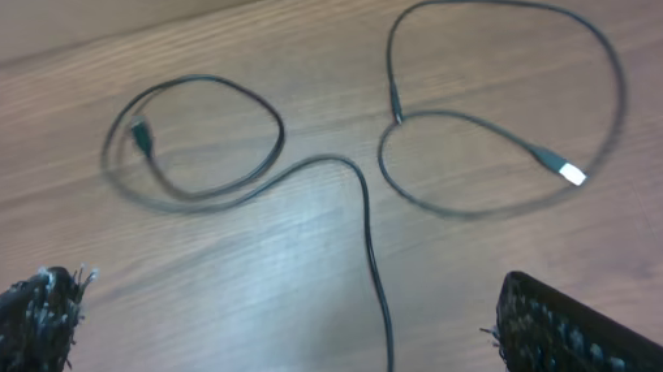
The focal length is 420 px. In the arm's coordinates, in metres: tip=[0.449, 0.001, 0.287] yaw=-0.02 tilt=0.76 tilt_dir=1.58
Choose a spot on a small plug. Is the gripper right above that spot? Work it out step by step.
Small plug: at (554, 161)
Spot straight below the gripper: (304, 289)
Offset right in the picture ≈ 0.237 m
Offset up in the picture ≈ 0.116 m
Picture right, in the arm's axes = (cos(yaw), sin(yaw)) = (cos(-0.02), sin(-0.02)) = (1.000, -0.020)
Picture up, in the arm's axes = (-sin(yaw), cos(yaw)) = (0.020, 1.000)
Move = offset right × picture right + offset up × picture up = 0.237 × (1.000, -0.020) + 0.116 × (0.020, 1.000) = (0.239, 0.111) m
Goal = tip + move = (0.449, 0.001) + (0.239, 0.111) = (0.688, 0.112) m
Length of the move = √(0.239² + 0.111²) = 0.264 m
Lined up (within 0.02 m)? 0.264 ≥ 0.02, so no
